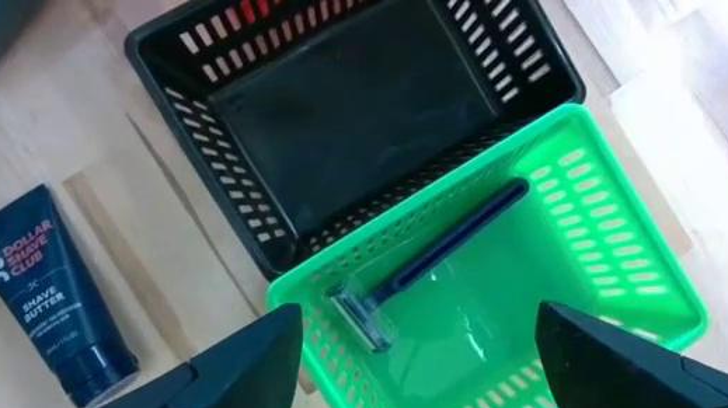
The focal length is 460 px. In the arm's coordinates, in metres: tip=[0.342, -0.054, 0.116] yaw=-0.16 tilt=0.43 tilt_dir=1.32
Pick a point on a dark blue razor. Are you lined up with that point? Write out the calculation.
Dark blue razor: at (422, 260)
Where the gripper would land: (397, 306)
Error right in the image: about 0.012 m
Error up in the image: about 0.023 m
Image right, in the arm's axes = (cos(yaw), sin(yaw)) = (cos(-0.16), sin(-0.16)) = (0.987, -0.159)
Image up, in the arm's axes = (-sin(yaw), cos(yaw)) = (0.159, 0.987)
Move = error right * image right + error up * image up = 0.012 * (0.987, -0.159) + 0.023 * (0.159, 0.987) = (0.016, 0.021) m
Goal = tip + move = (0.342, -0.054) + (0.016, 0.021) = (0.358, -0.033) m
Distance to move = sqrt(0.016^2 + 0.021^2) = 0.026 m
Lined up (within 0.02 m)? 0.026 >= 0.02, so no
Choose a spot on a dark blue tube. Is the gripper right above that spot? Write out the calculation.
Dark blue tube: at (44, 293)
Where the gripper would land: (397, 306)
Error right in the image: about -0.162 m
Error up in the image: about 0.007 m
Image right, in the arm's axes = (cos(yaw), sin(yaw)) = (cos(-0.16), sin(-0.16)) = (0.987, -0.159)
Image up, in the arm's axes = (-sin(yaw), cos(yaw)) = (0.159, 0.987)
Move = error right * image right + error up * image up = -0.162 * (0.987, -0.159) + 0.007 * (0.159, 0.987) = (-0.159, 0.033) m
Goal = tip + move = (0.342, -0.054) + (-0.159, 0.033) = (0.183, -0.021) m
Distance to move = sqrt((-0.159)^2 + 0.033^2) = 0.162 m
Lined up (within 0.02 m)? 0.162 >= 0.02, so no
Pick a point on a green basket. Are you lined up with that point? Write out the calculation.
Green basket: at (629, 253)
Where the gripper would land: (397, 306)
Error right in the image: about 0.105 m
Error up in the image: about 0.026 m
Image right, in the arm's axes = (cos(yaw), sin(yaw)) = (cos(-0.16), sin(-0.16)) = (0.987, -0.159)
Image up, in the arm's axes = (-sin(yaw), cos(yaw)) = (0.159, 0.987)
Move = error right * image right + error up * image up = 0.105 * (0.987, -0.159) + 0.026 * (0.159, 0.987) = (0.108, 0.009) m
Goal = tip + move = (0.342, -0.054) + (0.108, 0.009) = (0.450, -0.045) m
Distance to move = sqrt(0.108^2 + 0.009^2) = 0.108 m
Lined up (within 0.02 m)? 0.108 >= 0.02, so no
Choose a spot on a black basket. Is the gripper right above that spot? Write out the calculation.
Black basket: at (180, 84)
Where the gripper would land: (397, 306)
Error right in the image: about -0.097 m
Error up in the image: about 0.099 m
Image right, in the arm's axes = (cos(yaw), sin(yaw)) = (cos(-0.16), sin(-0.16)) = (0.987, -0.159)
Image up, in the arm's axes = (-sin(yaw), cos(yaw)) = (0.159, 0.987)
Move = error right * image right + error up * image up = -0.097 * (0.987, -0.159) + 0.099 * (0.159, 0.987) = (-0.080, 0.113) m
Goal = tip + move = (0.342, -0.054) + (-0.080, 0.113) = (0.262, 0.059) m
Distance to move = sqrt((-0.080)^2 + 0.113^2) = 0.138 m
Lined up (within 0.02 m)? 0.138 >= 0.02, so no
